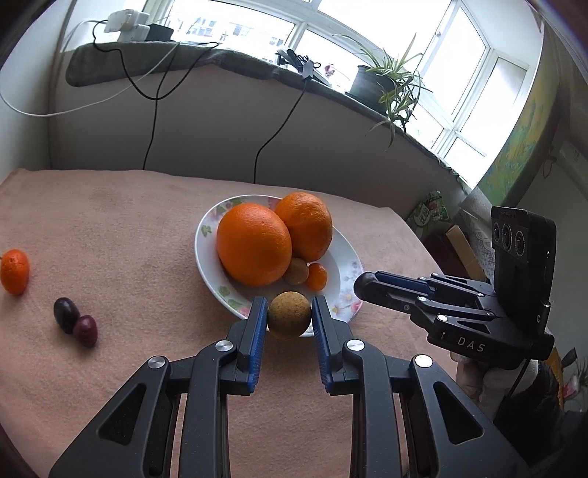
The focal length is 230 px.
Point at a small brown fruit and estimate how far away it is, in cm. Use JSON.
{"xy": [289, 312], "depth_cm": 11.6}
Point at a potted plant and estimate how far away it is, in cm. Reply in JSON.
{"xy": [376, 90], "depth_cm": 45.7}
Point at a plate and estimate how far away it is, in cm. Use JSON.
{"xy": [341, 263], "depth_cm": 25.9}
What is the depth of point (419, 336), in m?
0.241
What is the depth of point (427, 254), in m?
0.437
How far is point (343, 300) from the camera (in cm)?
21.5
